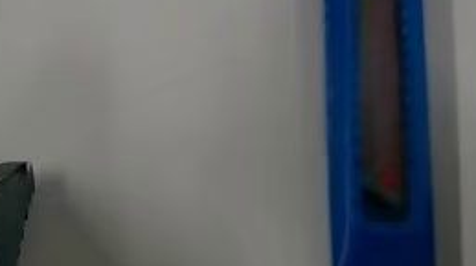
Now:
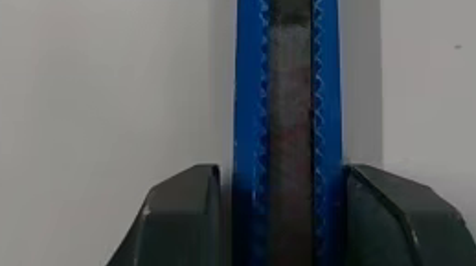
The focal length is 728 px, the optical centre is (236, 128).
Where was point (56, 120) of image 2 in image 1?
out of view
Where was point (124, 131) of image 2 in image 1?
out of view
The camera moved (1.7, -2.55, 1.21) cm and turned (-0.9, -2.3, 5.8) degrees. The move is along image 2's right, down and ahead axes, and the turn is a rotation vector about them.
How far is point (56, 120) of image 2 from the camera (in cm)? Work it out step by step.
Match in image 1: out of view, so can't triangulate
Depth ≈ 10.9 cm
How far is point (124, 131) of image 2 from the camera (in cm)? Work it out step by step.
Match in image 1: out of view, so can't triangulate
Depth ≈ 10.8 cm
